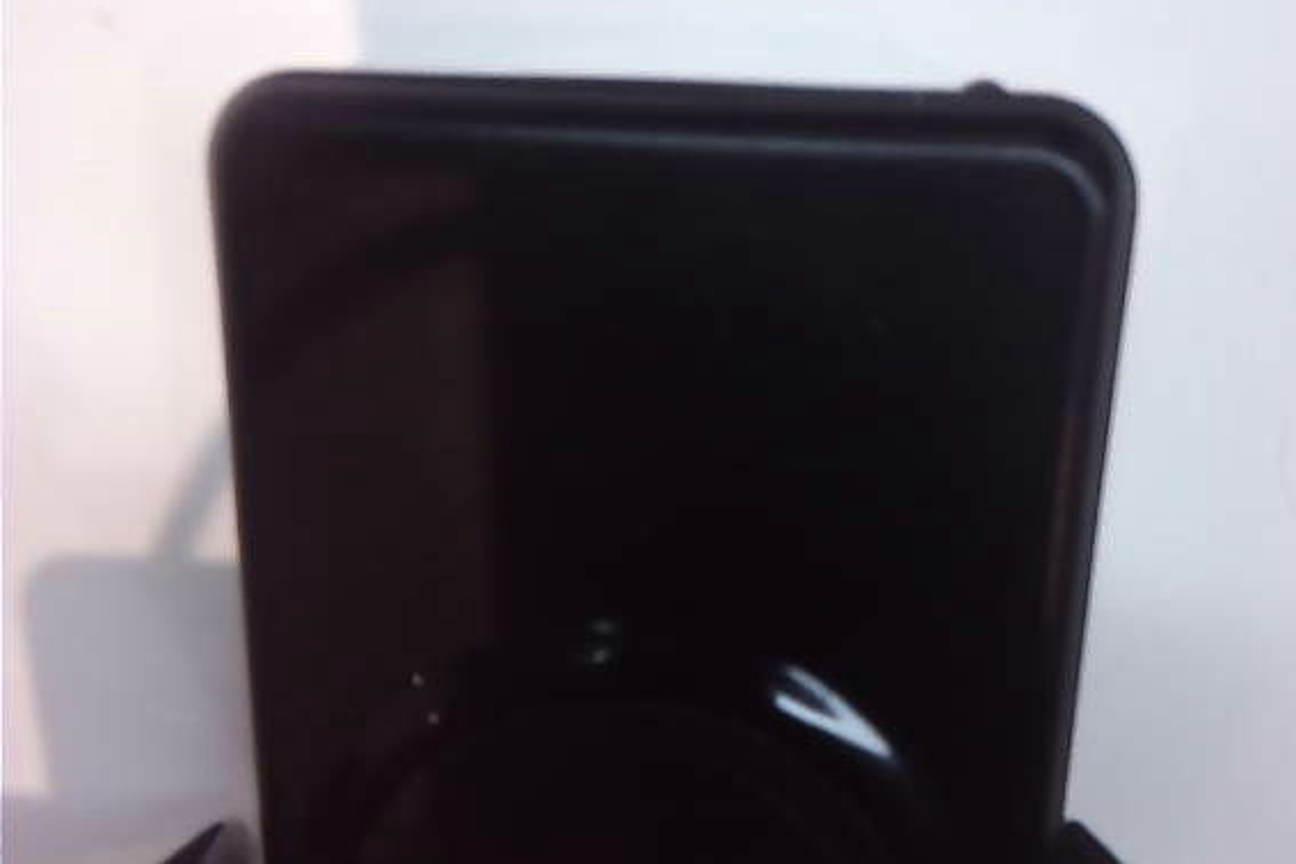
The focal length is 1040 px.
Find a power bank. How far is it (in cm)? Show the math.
Location: (664, 481)
Opposite edges: (242, 528), (1094, 525)
Size in pixels = √((1094 - 242)² + (528 - 525)²) = 852 px
True size ≈ 7.0 cm
Depth = focal length × true size / size in pixels = 1040 × 7.0 / 852 = 8.5 cm
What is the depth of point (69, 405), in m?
0.101
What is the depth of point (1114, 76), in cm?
8.6
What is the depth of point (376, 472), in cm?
8.5
